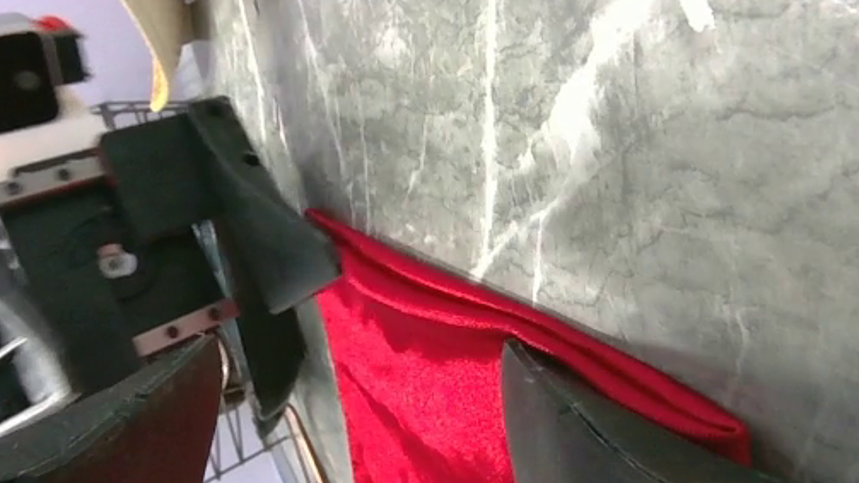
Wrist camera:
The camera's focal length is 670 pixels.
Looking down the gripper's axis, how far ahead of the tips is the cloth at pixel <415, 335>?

Around 36 mm.

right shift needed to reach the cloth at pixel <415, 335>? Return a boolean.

True

